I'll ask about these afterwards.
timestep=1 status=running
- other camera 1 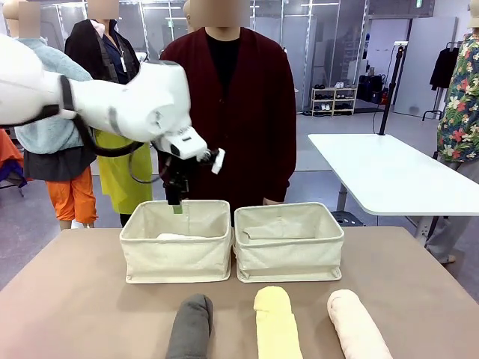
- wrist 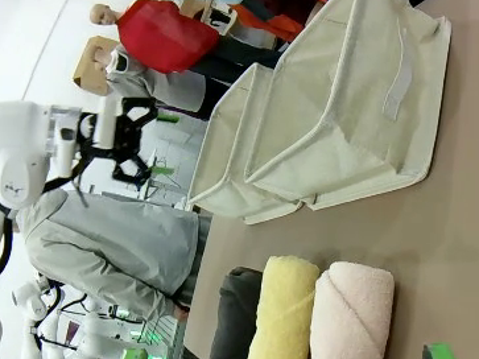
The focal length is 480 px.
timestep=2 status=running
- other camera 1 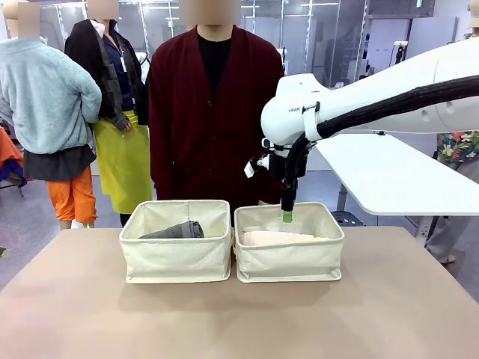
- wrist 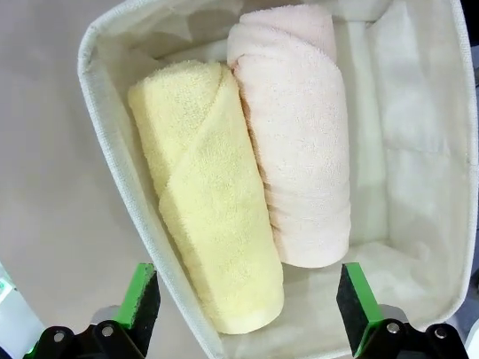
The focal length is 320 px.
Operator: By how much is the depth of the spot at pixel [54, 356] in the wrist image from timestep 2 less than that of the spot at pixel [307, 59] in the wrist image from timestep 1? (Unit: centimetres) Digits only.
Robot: 66.3
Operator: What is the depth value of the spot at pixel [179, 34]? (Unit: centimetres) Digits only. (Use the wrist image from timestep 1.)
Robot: 333.5
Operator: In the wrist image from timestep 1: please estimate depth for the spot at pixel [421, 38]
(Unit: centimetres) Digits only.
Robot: 53.5
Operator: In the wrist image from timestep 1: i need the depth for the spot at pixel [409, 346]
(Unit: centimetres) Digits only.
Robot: 41.7
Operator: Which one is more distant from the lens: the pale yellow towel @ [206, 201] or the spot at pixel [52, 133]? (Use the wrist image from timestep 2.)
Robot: spot at pixel [52, 133]
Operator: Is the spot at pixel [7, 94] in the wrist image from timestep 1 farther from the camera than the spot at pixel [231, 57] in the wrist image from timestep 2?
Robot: Yes.
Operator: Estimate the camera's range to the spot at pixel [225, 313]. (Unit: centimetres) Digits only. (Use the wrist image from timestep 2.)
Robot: 23.9
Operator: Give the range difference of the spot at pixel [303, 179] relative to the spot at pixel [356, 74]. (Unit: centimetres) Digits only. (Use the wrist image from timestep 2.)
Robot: -3.8
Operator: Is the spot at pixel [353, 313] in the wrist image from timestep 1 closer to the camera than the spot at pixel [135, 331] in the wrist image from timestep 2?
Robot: No.
